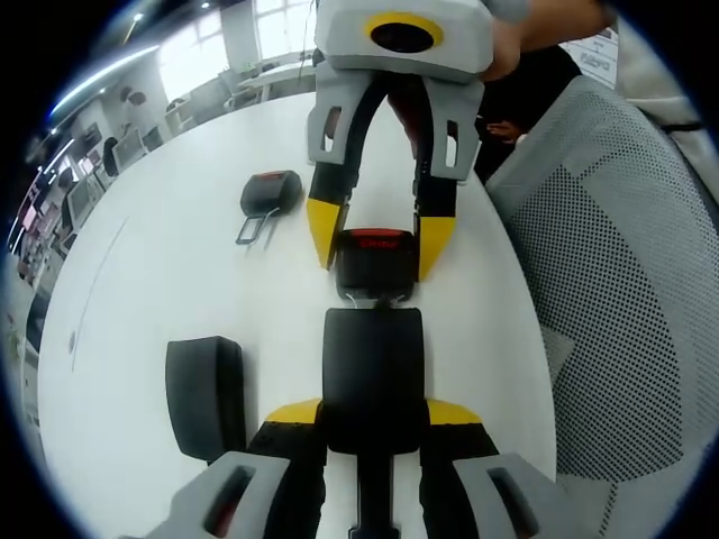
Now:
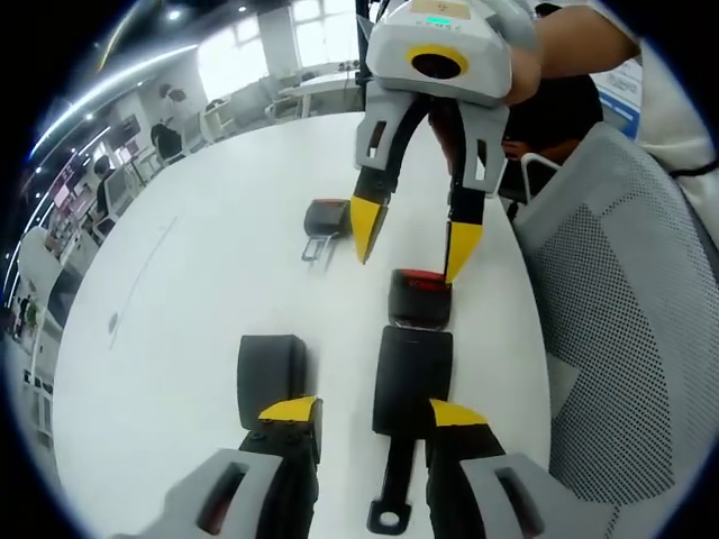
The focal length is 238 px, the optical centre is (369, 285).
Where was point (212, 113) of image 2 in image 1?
[173, 113]
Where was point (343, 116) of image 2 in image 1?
[292, 97]
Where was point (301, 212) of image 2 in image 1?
[239, 192]
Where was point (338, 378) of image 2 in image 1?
[282, 381]
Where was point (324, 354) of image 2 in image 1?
[263, 351]
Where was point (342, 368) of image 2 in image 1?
[285, 368]
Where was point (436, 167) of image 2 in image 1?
[392, 135]
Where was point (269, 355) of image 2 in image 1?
[194, 363]
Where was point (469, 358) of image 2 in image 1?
[444, 343]
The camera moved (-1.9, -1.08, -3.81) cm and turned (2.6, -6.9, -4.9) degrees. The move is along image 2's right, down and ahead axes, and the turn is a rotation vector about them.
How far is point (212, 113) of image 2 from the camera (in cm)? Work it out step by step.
In image 1: (173, 113)
Lens distortion: too large to triangulate
Depth: about 212.4 cm
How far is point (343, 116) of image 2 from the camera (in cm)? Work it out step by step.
In image 1: (292, 97)
Lens distortion: too large to triangulate
Depth: about 52.7 cm
